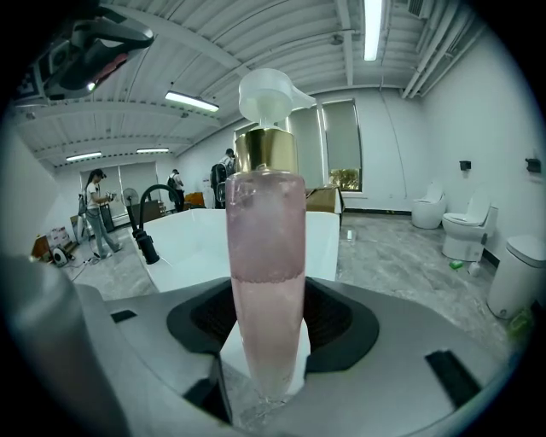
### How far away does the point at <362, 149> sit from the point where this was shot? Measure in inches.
86.1

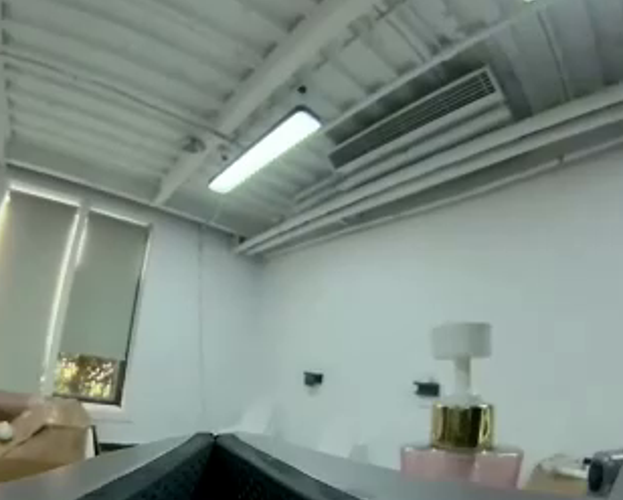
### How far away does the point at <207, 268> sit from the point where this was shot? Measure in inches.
138.8

